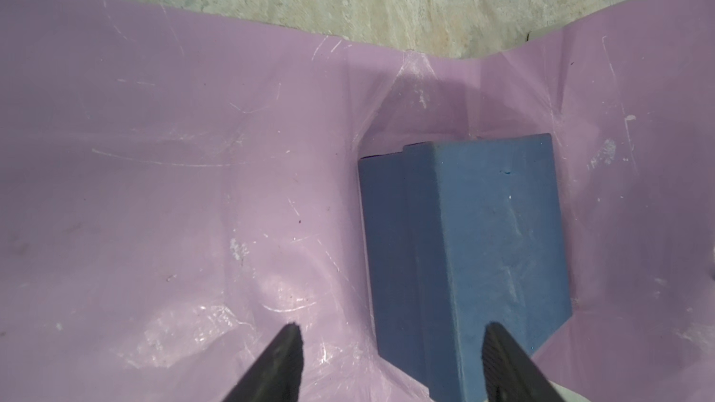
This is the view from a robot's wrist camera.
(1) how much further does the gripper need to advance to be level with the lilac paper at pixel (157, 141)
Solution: The lilac paper at pixel (157, 141): 3.1 in.
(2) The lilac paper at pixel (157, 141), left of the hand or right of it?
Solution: Hmm, left.
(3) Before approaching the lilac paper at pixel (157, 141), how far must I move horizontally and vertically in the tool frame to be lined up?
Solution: It's 4.4 in to the left and 1.0 in up.
